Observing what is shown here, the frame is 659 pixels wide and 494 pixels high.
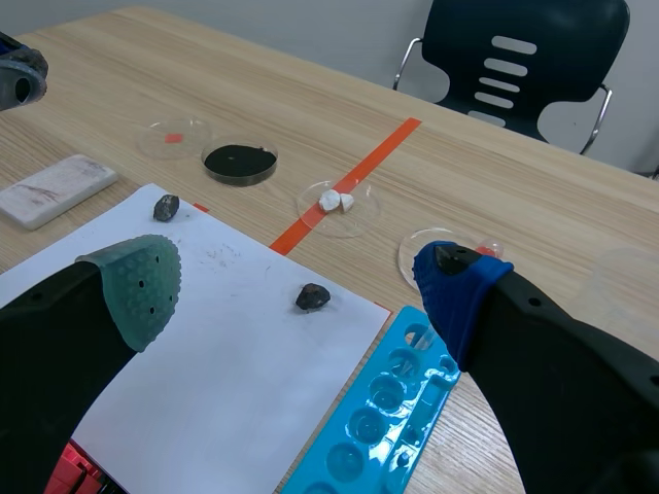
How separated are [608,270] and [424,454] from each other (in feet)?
0.890

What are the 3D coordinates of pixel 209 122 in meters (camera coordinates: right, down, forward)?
(-0.169, -0.163, 0.536)

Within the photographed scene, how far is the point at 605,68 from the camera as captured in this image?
0.922m

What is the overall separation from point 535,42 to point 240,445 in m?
1.060

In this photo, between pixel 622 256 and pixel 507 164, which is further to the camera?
pixel 507 164

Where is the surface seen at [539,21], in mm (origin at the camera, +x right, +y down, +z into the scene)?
(468, -517, 917)

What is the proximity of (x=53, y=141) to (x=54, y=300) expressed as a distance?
20.27 inches

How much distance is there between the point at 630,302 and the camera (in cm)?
38.2

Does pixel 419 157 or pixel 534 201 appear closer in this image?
pixel 534 201

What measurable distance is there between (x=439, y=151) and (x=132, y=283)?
0.486 m

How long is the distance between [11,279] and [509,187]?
1.720 feet

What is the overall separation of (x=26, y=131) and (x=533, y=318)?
0.613m

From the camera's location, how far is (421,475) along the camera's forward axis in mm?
266

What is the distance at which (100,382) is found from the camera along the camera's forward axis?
0.096 meters

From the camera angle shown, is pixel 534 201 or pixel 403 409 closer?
pixel 403 409

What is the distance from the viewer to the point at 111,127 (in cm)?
51.3

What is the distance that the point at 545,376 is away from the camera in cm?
7.8

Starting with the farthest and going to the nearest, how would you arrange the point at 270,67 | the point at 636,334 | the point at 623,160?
the point at 623,160, the point at 270,67, the point at 636,334

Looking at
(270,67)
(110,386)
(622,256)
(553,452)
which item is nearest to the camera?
(553,452)

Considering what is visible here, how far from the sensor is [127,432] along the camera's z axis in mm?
272

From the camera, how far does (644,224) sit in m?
0.460

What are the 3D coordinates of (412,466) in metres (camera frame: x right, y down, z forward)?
(0.044, 0.128, 0.230)

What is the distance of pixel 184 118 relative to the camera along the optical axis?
53.9 centimetres
